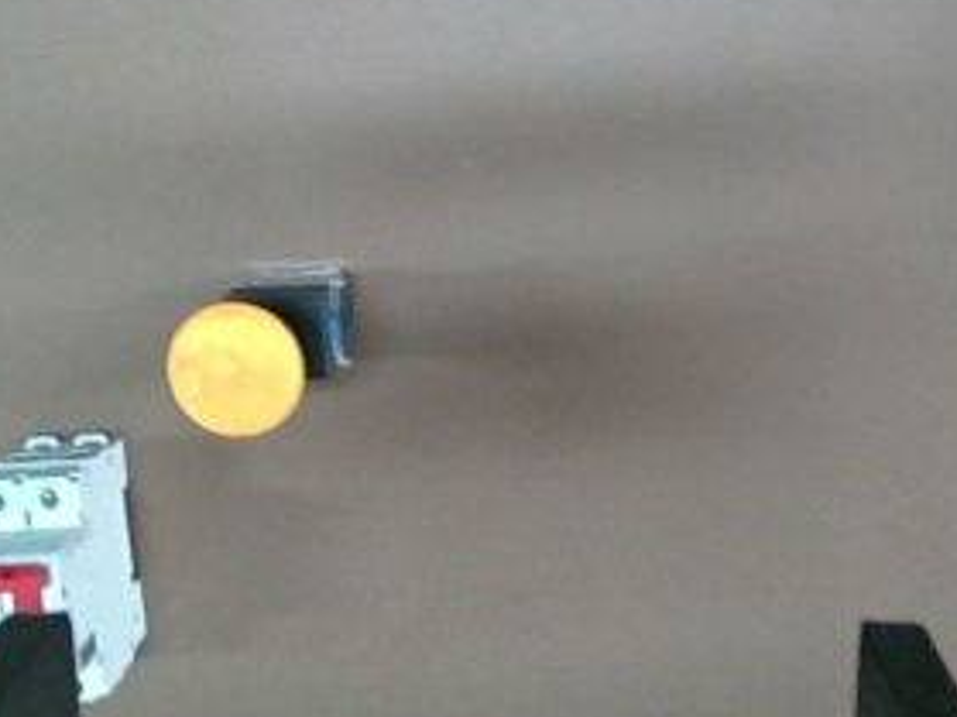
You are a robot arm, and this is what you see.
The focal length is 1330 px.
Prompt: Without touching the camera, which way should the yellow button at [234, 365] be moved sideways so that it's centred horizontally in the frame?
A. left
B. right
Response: B

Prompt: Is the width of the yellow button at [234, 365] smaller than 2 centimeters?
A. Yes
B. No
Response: B

